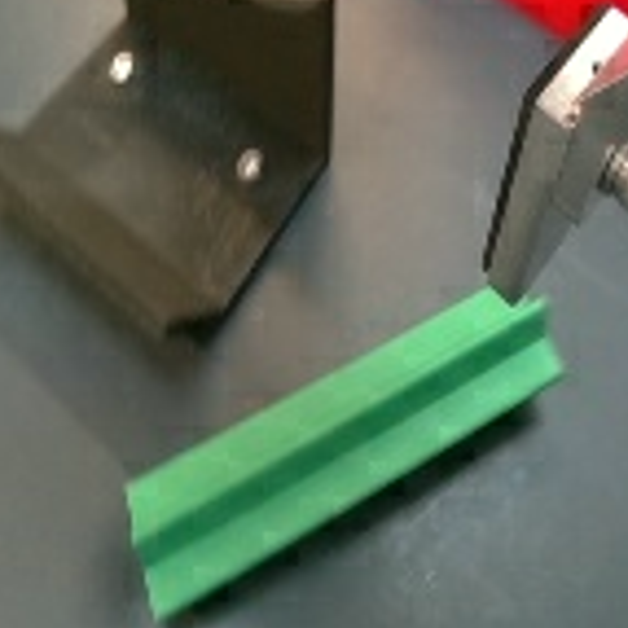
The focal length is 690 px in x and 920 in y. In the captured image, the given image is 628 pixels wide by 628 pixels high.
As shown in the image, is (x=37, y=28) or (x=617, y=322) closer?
(x=617, y=322)

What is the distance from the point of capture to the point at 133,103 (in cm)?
30.8

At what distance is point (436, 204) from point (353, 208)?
0.120 feet

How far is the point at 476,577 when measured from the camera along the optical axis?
0.787 feet

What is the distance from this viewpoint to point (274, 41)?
0.891 feet

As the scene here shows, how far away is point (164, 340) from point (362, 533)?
3.72 inches

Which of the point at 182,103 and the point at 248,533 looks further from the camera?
the point at 182,103

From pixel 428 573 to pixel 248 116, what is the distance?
163 mm

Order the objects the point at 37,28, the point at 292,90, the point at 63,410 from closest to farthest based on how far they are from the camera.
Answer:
1. the point at 63,410
2. the point at 292,90
3. the point at 37,28

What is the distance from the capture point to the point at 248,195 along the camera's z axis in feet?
0.952

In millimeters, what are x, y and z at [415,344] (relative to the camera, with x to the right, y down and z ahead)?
(36, 8, 248)

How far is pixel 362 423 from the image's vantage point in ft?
0.762

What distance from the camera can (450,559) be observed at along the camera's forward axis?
0.242 meters

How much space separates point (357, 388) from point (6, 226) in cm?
16.3

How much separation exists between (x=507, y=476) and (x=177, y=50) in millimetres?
203

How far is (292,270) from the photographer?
0.285m

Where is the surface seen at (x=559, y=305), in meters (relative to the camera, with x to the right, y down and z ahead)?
(0.100, -0.003, 0.279)

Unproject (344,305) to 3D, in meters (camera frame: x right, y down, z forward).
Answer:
(0.013, -0.003, 0.279)

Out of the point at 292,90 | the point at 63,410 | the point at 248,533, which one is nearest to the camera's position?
the point at 248,533

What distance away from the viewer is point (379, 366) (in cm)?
24.4

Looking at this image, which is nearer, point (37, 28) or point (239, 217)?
point (239, 217)

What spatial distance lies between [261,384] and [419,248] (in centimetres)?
7.9

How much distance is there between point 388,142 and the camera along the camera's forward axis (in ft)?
1.016
